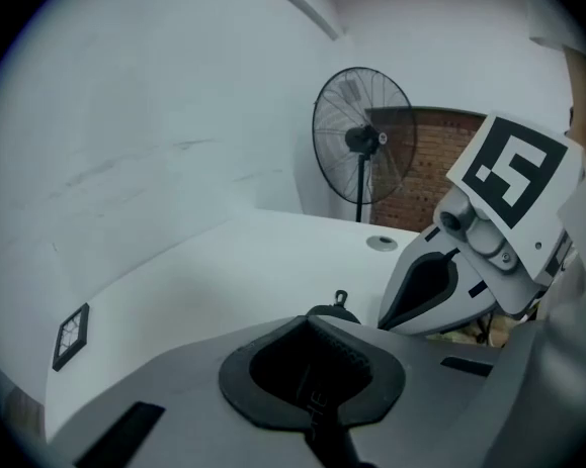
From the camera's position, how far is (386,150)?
2.463 feet

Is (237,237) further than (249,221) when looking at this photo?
No

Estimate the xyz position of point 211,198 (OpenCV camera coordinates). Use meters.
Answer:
(-0.282, -0.123, 0.491)

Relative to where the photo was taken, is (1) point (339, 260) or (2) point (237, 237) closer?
(1) point (339, 260)

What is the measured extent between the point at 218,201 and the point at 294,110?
2.099ft

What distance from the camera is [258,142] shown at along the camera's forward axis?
594mm

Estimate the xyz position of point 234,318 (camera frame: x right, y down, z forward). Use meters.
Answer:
(-0.082, 0.115, 0.185)

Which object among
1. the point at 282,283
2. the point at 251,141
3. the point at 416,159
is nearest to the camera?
the point at 282,283

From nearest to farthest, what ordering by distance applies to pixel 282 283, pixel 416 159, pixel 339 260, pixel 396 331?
pixel 396 331 < pixel 282 283 < pixel 339 260 < pixel 416 159

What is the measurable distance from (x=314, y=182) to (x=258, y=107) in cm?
55.0

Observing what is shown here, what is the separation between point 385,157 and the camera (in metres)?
0.794

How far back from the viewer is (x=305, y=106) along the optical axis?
0.760 meters

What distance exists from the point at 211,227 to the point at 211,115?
390 mm

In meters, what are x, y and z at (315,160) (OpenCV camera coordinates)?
(0.140, -0.482, 0.935)

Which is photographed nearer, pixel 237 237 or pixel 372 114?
pixel 237 237

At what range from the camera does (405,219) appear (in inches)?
57.03

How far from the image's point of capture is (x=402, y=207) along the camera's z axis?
142.1 cm

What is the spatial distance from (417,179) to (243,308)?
1.760m

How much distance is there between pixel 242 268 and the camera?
287 mm

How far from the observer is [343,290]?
0.205m

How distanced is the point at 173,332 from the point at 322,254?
0.931 ft

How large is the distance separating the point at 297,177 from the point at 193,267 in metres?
0.694

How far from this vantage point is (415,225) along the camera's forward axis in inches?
54.90
